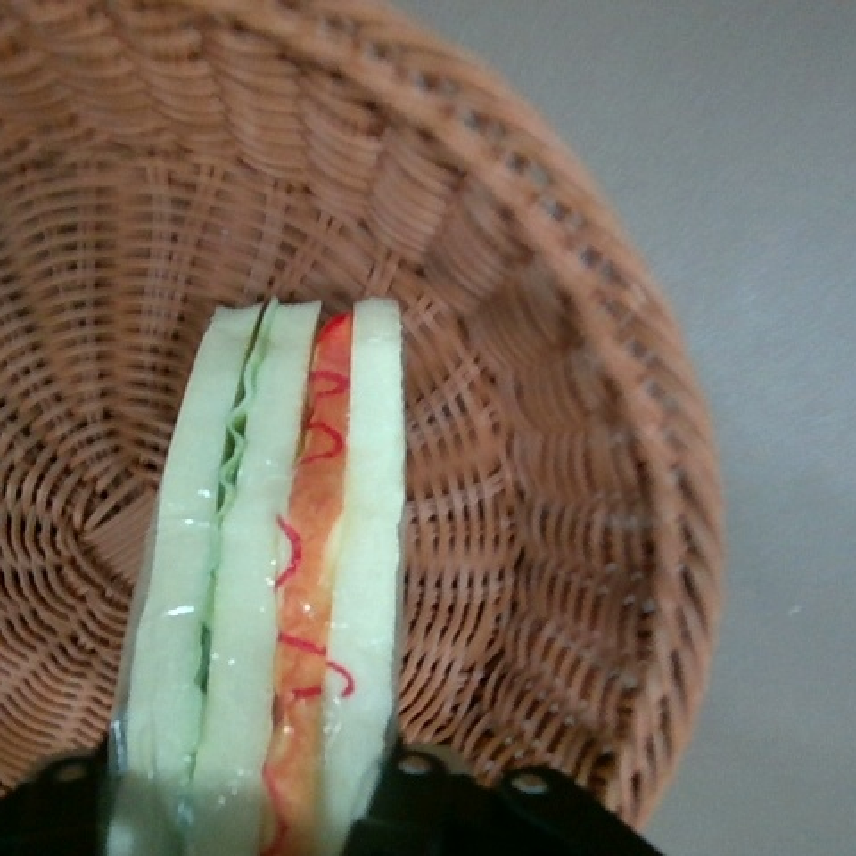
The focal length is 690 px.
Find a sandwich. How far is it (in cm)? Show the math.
Position in the image: (255, 699)
Opposite edges: (142, 573), (400, 583)
Size in the image = sqrt((400 - 142)^2 + (583 - 573)^2) = 258 px
True size: about 4.7 cm
Depth = focal length * true size / size in the image = 690 * 4.7 / 258 = 12.6 cm
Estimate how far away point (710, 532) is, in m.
0.154
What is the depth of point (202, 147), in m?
0.175
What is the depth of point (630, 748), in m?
0.163
